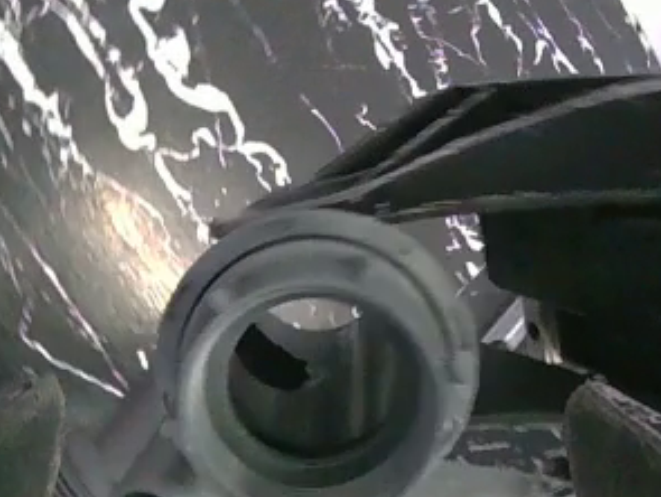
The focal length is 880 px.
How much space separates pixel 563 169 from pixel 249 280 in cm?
6.8

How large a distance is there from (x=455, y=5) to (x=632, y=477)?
1.614ft

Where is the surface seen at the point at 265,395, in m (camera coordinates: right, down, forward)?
(-0.015, 0.033, 0.194)

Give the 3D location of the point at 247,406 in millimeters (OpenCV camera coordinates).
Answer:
(-18, 34, 188)

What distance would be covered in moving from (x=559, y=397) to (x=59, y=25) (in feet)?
0.957

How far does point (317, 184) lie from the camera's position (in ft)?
0.748

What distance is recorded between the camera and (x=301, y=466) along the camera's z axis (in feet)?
0.597

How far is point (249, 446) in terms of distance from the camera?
18.0 cm

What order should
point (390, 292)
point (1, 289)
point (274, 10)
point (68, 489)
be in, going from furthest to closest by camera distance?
point (274, 10)
point (1, 289)
point (68, 489)
point (390, 292)

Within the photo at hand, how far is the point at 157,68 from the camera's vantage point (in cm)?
42.6

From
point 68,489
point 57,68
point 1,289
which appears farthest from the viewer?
point 57,68

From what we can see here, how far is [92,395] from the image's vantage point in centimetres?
37.3

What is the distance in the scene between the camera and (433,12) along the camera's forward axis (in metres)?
0.556

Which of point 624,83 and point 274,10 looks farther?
point 274,10

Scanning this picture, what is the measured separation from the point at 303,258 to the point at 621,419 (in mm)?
73

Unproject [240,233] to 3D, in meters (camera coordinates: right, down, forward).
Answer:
(-0.019, -0.003, 0.184)

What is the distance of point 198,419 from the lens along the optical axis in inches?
6.71

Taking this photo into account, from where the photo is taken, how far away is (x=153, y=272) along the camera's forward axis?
402mm

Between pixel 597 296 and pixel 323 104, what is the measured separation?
296mm

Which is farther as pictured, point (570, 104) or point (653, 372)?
point (653, 372)

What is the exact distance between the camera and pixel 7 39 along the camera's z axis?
1.251 feet

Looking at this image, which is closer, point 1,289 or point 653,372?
point 653,372

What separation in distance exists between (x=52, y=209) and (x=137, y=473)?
19.6 centimetres
